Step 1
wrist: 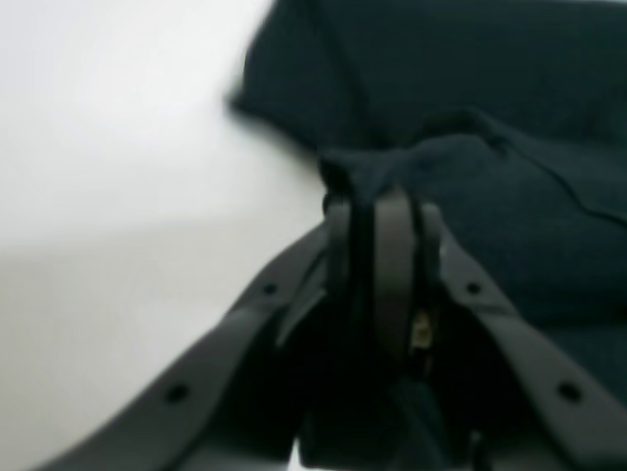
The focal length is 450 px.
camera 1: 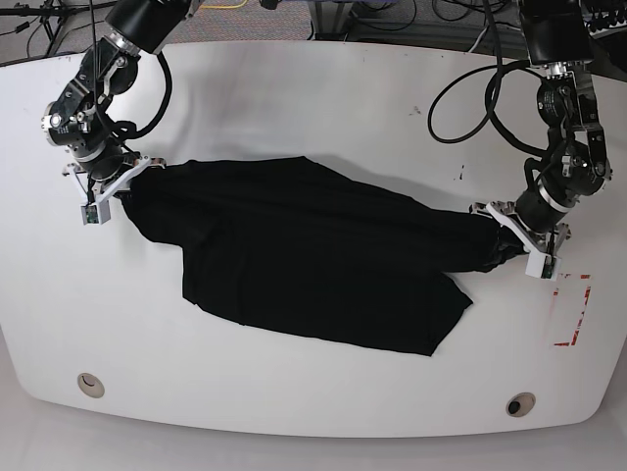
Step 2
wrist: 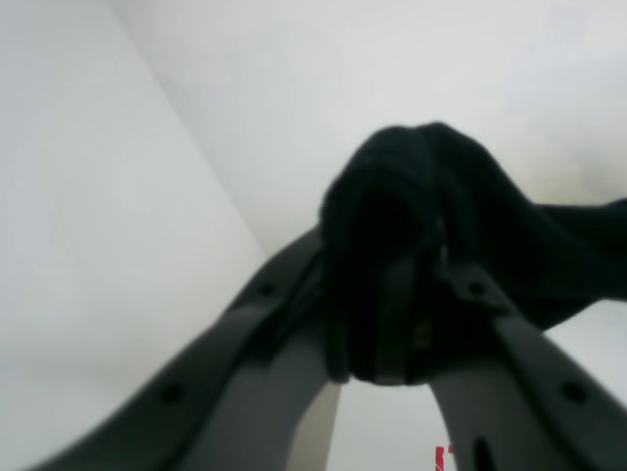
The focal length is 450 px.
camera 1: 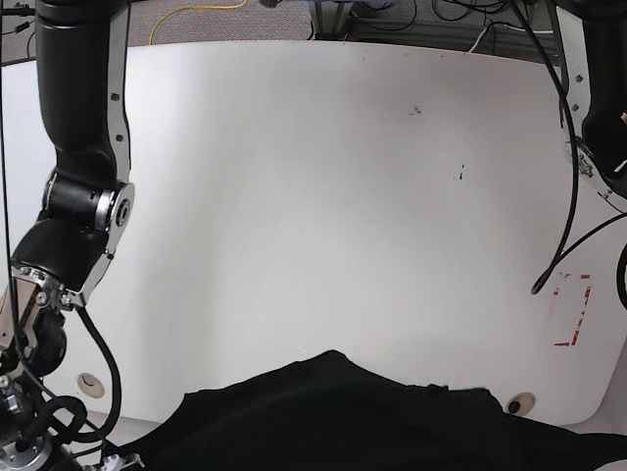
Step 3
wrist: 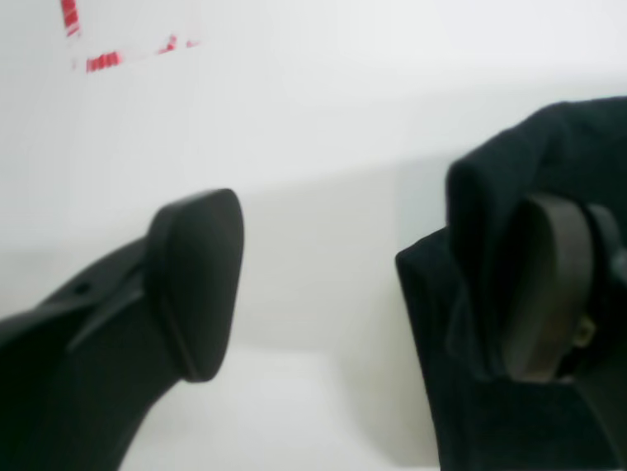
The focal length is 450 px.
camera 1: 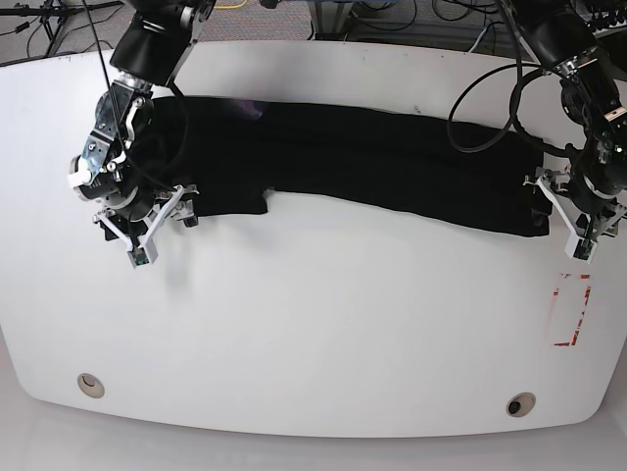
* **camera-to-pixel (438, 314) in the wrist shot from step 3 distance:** 203 millimeters.
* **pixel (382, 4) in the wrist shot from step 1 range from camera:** 251 millimeters.
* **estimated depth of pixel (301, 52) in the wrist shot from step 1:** 252 millimeters.
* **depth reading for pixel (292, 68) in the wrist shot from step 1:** 251 millimeters.
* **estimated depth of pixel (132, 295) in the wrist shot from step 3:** 80 millimeters.
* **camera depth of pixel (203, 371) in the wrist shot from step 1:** 69 millimeters.
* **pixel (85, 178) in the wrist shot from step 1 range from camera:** 247 millimeters.
